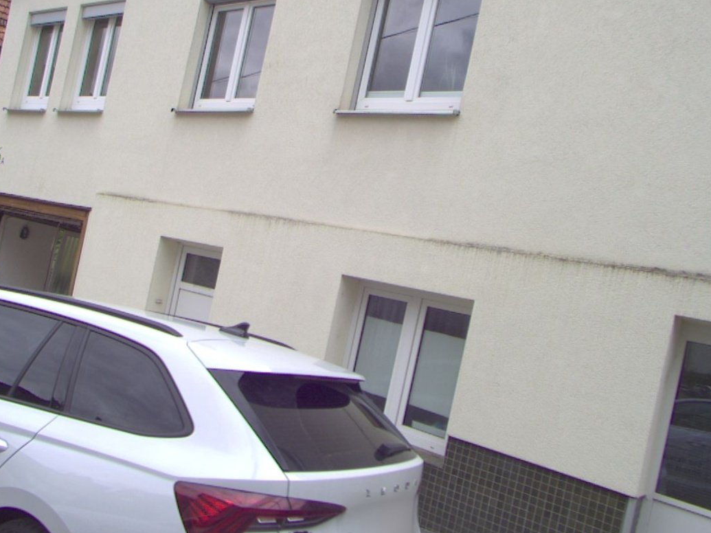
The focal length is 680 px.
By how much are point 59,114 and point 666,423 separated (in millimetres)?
8051

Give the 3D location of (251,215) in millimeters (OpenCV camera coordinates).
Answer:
(-1063, -497, 6788)

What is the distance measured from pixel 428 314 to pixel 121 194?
13.8 feet

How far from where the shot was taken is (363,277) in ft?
19.5

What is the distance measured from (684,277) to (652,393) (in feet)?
2.48

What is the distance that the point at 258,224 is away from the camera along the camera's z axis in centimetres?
671

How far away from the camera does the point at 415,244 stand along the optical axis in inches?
225

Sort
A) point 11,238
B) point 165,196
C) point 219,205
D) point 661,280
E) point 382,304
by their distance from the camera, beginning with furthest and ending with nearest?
point 11,238 → point 165,196 → point 219,205 → point 382,304 → point 661,280

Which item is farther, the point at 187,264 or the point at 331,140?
the point at 187,264

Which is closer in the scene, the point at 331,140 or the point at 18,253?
the point at 331,140

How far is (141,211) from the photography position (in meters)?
7.71

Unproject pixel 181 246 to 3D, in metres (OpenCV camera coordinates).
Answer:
(-2.01, -0.22, 7.62)

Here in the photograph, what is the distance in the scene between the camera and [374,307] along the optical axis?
6.39 meters

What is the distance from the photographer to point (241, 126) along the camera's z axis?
7.06m

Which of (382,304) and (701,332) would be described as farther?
(382,304)

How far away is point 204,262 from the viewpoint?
757 cm

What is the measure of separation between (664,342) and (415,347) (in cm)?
197

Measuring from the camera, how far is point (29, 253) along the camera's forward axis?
10.7 meters

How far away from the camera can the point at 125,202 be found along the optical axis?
7.89 meters

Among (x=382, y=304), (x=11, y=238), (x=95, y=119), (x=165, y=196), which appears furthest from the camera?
(x=11, y=238)

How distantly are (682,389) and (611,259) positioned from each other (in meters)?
0.96

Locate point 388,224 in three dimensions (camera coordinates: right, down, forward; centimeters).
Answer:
(27, -34, 593)

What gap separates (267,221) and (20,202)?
4.77 m
